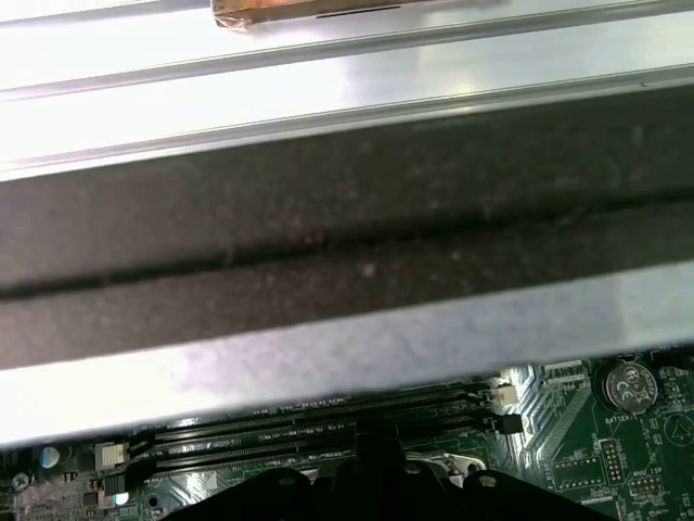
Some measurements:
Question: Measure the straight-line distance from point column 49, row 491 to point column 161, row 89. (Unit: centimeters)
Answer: 18.8 cm

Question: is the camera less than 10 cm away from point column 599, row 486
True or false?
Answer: False

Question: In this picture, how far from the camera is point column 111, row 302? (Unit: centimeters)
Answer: 3.0 cm

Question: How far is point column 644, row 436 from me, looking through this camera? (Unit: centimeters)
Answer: 17.0 cm

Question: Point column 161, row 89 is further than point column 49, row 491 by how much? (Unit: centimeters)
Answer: 5.2 cm

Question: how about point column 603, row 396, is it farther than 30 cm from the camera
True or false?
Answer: False

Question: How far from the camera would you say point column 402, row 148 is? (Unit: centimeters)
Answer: 3.0 cm

